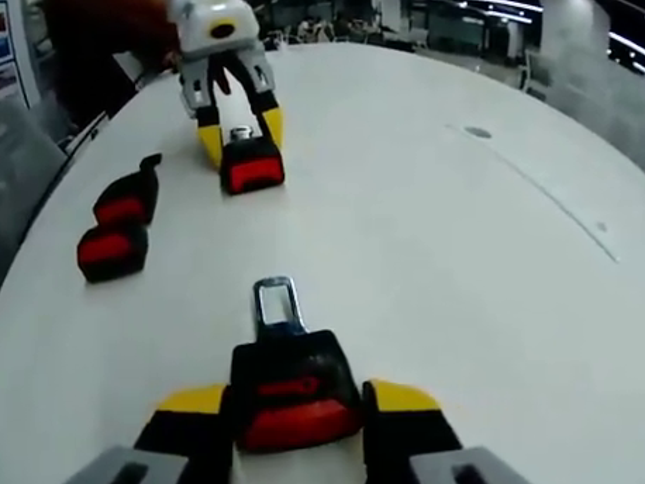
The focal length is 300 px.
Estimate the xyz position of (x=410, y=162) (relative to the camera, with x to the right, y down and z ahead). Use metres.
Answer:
(0.090, -0.080, 0.284)

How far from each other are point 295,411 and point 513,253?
18.7cm

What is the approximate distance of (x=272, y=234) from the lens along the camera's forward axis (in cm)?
20.5

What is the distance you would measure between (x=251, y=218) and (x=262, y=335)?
0.105 meters

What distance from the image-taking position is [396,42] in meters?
4.246

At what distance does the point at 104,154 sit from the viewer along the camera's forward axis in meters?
0.359

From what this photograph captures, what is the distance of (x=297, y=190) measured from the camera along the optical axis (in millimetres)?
245

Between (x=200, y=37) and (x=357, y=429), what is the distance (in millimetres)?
303

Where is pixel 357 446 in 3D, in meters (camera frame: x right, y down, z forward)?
(0.017, 0.086, 0.104)

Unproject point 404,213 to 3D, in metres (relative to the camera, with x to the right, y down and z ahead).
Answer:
(0.064, -0.022, 0.222)

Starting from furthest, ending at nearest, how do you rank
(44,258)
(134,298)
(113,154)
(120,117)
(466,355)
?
(120,117)
(113,154)
(44,258)
(134,298)
(466,355)

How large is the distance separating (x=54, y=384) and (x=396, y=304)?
8.39 inches

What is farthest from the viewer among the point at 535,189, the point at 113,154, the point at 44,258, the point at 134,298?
the point at 113,154

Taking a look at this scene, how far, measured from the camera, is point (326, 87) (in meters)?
0.529

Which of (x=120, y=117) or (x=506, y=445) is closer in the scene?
(x=506, y=445)

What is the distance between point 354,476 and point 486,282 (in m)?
0.139

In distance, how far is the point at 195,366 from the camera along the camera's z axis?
0.131m

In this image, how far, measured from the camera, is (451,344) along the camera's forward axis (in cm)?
14.1

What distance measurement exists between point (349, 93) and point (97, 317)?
0.507 m

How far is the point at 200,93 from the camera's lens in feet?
0.812

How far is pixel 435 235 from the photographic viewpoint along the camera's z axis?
0.666ft

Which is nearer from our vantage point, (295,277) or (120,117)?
(295,277)

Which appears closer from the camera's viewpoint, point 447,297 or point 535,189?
point 447,297
